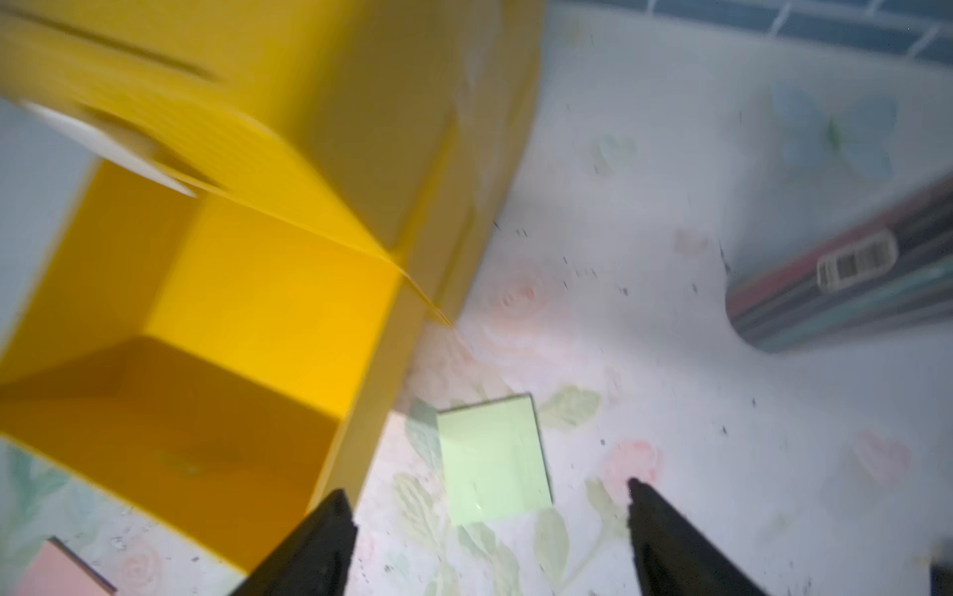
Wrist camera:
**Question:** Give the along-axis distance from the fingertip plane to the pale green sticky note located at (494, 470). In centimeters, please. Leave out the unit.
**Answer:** 12.2

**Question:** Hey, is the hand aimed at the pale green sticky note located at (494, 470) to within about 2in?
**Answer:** Nope

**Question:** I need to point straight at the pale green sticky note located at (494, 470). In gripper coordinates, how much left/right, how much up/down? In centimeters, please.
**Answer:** right by 0.9; down by 13.7

